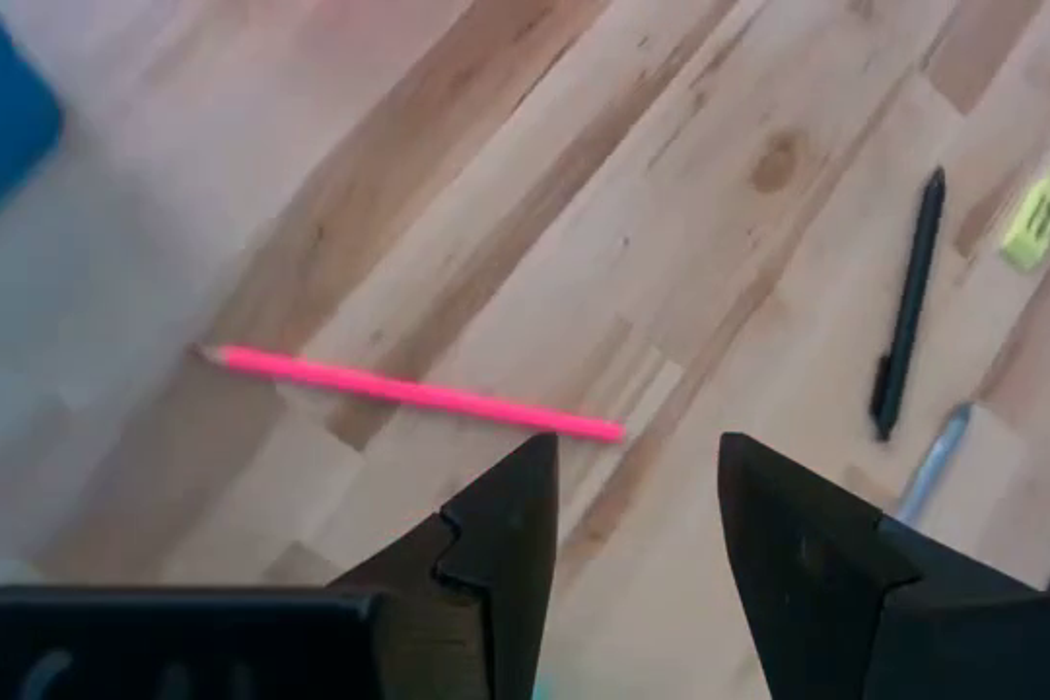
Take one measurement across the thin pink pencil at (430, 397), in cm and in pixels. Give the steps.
Actual size: about 17.3 cm
Edges: (200, 351), (623, 436)
Size in the image = sqrt((623 - 200)^2 + (436 - 351)^2) = 431 px
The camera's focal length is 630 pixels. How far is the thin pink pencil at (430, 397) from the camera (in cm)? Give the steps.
Depth = focal length * actual size / size in the image = 630 * 17.3 / 431 = 25.3 cm
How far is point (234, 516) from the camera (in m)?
0.24
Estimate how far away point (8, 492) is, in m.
0.23
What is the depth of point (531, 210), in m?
0.28
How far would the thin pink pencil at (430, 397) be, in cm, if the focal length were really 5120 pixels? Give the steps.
Depth = focal length * actual size / size in the image = 5120 * 17.3 / 431 = 205.5 cm
